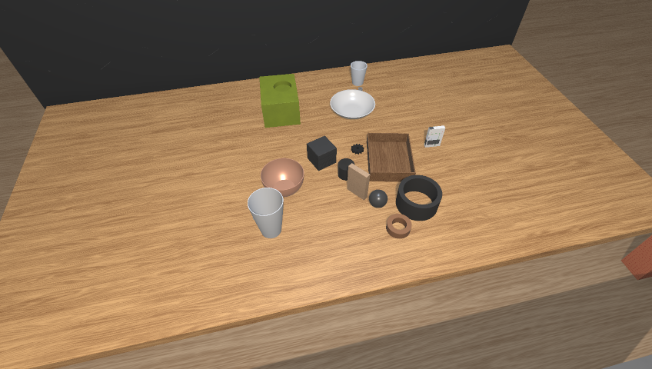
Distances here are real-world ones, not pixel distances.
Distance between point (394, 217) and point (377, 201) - 5.3 centimeters
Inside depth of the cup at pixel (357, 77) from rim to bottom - 5.6 centimeters
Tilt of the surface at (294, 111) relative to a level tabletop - 90 degrees
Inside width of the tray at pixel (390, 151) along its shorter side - 10.4 centimeters
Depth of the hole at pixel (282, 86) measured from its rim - 1.2 centimeters
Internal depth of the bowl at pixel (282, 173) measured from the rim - 5.1 centimeters
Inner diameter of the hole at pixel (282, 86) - 5.0 centimeters
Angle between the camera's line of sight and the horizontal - 50 degrees
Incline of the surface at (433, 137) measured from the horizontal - 90 degrees
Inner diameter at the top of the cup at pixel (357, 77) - 4.5 centimeters
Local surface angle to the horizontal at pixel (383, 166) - 0 degrees
